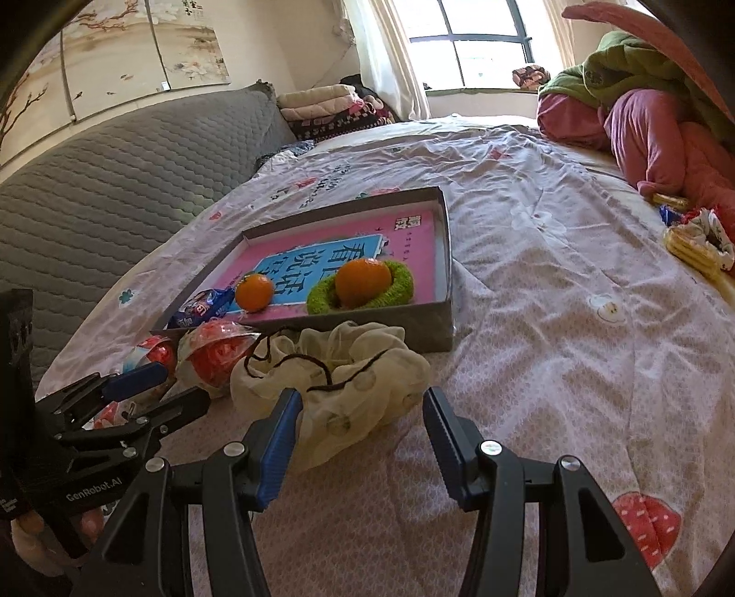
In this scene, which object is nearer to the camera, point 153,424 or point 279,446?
point 279,446

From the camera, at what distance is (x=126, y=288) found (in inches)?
19.20

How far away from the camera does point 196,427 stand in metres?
0.170

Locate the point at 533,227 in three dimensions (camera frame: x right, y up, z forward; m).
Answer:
(0.170, 0.095, 0.237)

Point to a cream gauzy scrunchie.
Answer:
(339, 372)

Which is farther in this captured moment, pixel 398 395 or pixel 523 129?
pixel 523 129

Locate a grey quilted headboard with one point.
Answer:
[114,169]

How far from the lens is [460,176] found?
40.8 centimetres

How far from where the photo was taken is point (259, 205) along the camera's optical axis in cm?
56.0

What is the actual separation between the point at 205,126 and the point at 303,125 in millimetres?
853

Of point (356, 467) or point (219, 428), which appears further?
point (219, 428)

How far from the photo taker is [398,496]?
0.359ft

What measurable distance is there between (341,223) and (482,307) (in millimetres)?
242

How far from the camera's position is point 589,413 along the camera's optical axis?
4.17 inches

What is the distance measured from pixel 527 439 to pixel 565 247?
0.654 ft

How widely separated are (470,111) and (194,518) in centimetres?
303.9

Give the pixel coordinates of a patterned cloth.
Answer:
[717,228]

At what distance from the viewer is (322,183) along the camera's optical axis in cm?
54.9

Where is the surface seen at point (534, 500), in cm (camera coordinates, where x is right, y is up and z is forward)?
(5.0, -5.3, 6.0)

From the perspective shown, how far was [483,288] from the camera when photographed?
0.653 ft
